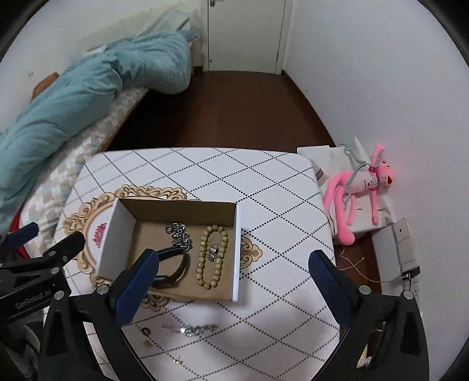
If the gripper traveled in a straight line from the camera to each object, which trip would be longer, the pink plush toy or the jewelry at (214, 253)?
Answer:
the pink plush toy
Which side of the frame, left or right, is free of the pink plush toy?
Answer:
left
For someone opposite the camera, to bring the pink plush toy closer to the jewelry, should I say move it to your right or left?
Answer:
right
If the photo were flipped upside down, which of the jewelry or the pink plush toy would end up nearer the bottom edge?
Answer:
the pink plush toy
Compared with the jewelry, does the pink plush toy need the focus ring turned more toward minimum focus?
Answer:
no
